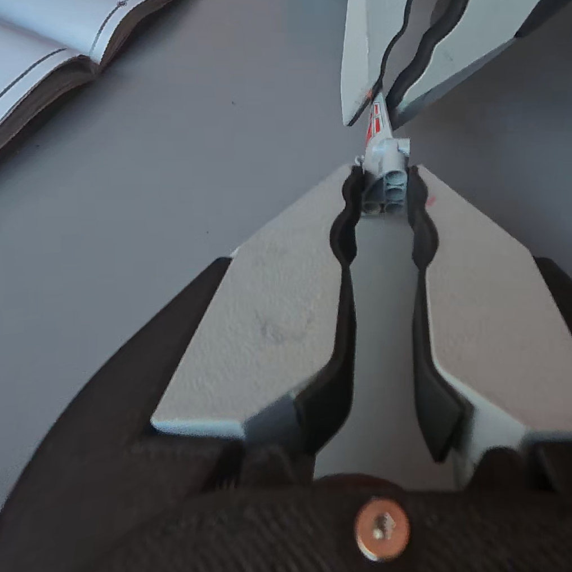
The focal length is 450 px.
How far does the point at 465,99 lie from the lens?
21.5cm

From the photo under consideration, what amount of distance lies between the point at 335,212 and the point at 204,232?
9.1 centimetres

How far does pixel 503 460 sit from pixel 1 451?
0.152 metres

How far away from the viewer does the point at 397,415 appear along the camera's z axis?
163 millimetres

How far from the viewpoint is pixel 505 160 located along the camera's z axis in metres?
0.201

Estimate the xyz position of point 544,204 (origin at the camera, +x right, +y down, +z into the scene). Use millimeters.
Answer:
(123, -38, 192)

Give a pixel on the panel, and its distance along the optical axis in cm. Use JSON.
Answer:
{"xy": [376, 124], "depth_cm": 14.5}

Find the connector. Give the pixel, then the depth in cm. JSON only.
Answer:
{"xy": [388, 177], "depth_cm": 13.5}

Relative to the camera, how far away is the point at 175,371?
0.080m

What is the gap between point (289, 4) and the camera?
0.238 metres

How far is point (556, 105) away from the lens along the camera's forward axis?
21.3 cm

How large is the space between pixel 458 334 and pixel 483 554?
3.4 cm

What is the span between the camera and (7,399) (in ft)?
0.555

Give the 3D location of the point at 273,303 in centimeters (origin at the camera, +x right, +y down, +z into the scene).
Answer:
(-0.1, 0.2, 8.8)

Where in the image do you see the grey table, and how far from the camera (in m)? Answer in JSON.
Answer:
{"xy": [197, 141], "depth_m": 0.204}

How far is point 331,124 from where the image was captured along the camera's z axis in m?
0.208
